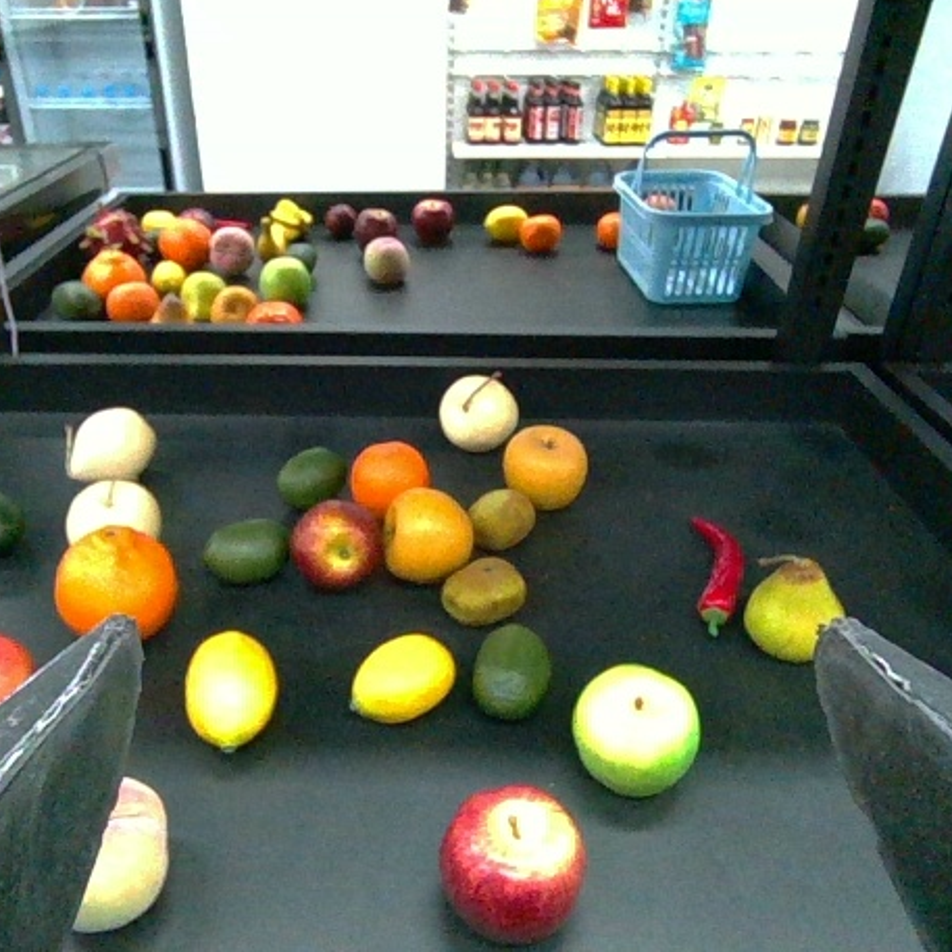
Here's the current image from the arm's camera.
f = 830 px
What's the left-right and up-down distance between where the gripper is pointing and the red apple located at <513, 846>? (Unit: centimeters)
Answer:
5.1 cm to the right, then 34.0 cm down
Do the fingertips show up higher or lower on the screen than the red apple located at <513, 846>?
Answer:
higher
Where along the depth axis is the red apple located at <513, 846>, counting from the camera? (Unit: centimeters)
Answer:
45.3 cm
